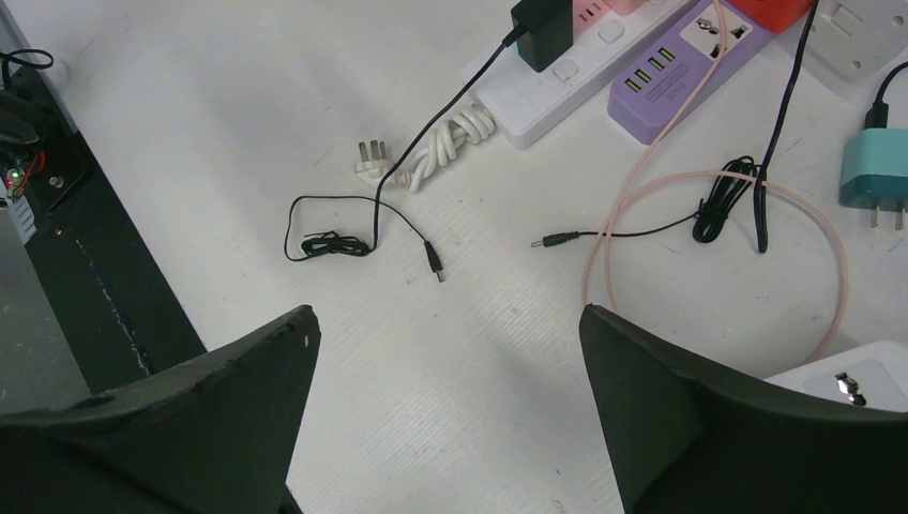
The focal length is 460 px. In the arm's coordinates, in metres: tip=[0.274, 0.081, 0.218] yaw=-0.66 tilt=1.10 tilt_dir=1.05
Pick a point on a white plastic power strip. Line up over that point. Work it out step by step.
White plastic power strip: pixel (531, 99)
Going straight down, the gripper lands at: (524, 331)
Error right in the picture ≈ 0.015 m
Error up in the picture ≈ 0.170 m
Picture right, in the arm's axes = (cos(yaw), sin(yaw)) = (cos(-0.66), sin(-0.66)) = (0.790, -0.613)
Picture up, in the arm's axes = (-sin(yaw), cos(yaw)) = (0.613, 0.790)
Move = error right × picture right + error up × picture up = 0.015 × (0.790, -0.613) + 0.170 × (0.613, 0.790) = (0.116, 0.125) m
Target = tip + move = (0.274, 0.081) + (0.116, 0.125) = (0.390, 0.206) m
Length of the move = √(0.116² + 0.125²) = 0.171 m
Lined up before the move (within 0.02 m)? 0.171 ≥ 0.02, so no
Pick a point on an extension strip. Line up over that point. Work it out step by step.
Extension strip: pixel (653, 86)
Going straight down, the gripper lands at: (524, 331)
Error right in the picture ≈ 0.100 m
Error up in the picture ≈ 0.165 m
Picture right, in the arm's axes = (cos(yaw), sin(yaw)) = (cos(-0.66), sin(-0.66)) = (0.790, -0.613)
Picture up, in the arm's axes = (-sin(yaw), cos(yaw)) = (0.613, 0.790)
Move = error right × picture right + error up × picture up = 0.100 × (0.790, -0.613) + 0.165 × (0.613, 0.790) = (0.180, 0.069) m
Target = tip + move = (0.274, 0.081) + (0.180, 0.069) = (0.454, 0.150) m
Length of the move = √(0.180² + 0.069²) = 0.193 m
Lined up before the move (within 0.02 m)? 0.193 ≥ 0.02, so no
